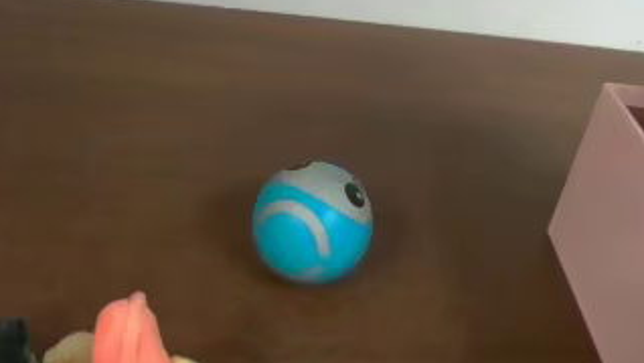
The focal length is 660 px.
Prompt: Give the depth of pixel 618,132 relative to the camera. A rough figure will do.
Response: 0.32 m.

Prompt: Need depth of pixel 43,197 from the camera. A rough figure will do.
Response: 0.37 m.

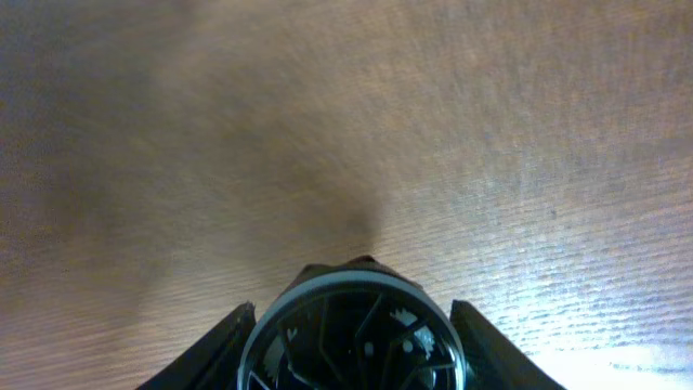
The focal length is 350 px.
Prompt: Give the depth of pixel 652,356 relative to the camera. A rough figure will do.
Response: 0.13 m.

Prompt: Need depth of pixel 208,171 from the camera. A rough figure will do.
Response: 0.14 m.

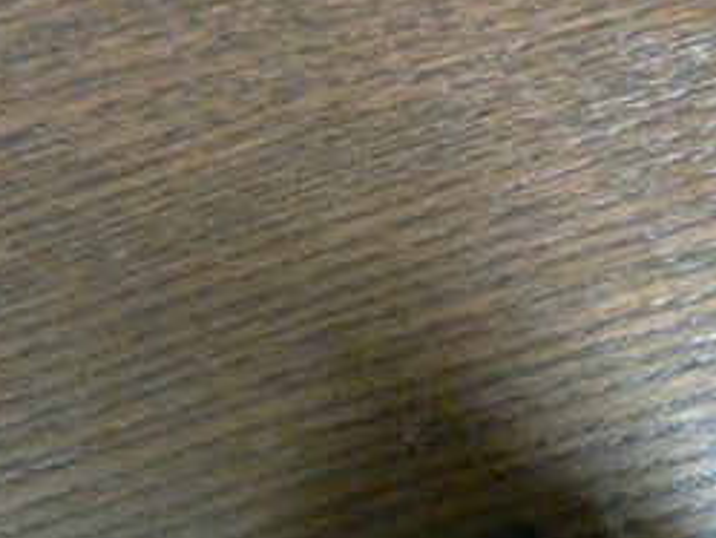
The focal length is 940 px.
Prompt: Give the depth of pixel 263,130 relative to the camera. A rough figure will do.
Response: 0.10 m.

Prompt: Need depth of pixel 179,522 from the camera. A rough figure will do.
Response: 0.10 m.

